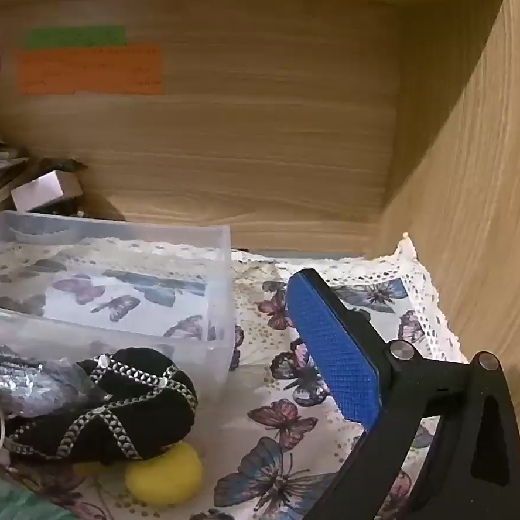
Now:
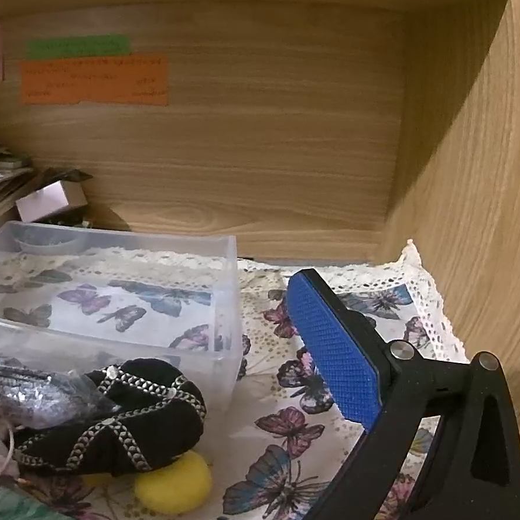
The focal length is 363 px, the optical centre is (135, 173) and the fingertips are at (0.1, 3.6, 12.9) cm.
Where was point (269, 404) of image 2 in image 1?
[262, 396]
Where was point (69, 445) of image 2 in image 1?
[60, 433]
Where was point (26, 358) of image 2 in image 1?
[17, 346]
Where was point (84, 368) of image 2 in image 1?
[76, 356]
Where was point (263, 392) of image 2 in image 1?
[256, 383]
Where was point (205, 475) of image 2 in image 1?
[196, 466]
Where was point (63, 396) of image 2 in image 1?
[54, 384]
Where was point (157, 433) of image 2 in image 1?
[147, 423]
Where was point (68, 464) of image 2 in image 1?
[58, 453]
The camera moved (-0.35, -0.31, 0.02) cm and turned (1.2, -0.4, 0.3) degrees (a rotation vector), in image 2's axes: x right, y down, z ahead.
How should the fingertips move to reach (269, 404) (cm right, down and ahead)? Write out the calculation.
Match in image 1: (262, 396)
Lens distortion: too large to triangulate
Depth by eye ≈ 23.5 cm
Right of the camera ≈ 10.9 cm
Down from the camera ≈ 18.7 cm
From the fingertips = (right, down, depth) - fingertips = (10.9, 18.7, 23.5) - (0.1, 3.6, 12.9) = (10.8, 15.1, 10.6) cm
If I closed now, would that point be between the fingertips? no
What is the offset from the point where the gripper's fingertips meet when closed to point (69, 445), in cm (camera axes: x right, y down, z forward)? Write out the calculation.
Match in image 1: (60, 433)
Lens distortion: too large to triangulate
Depth by eye ≈ 16.5 cm
Right of the camera ≈ -3.8 cm
Down from the camera ≈ 15.8 cm
From the fingertips = (right, down, depth) - fingertips = (-3.8, 15.8, 16.5) - (0.1, 3.6, 12.9) = (-3.9, 12.2, 3.6) cm
If I closed now, would that point be between the fingertips? no
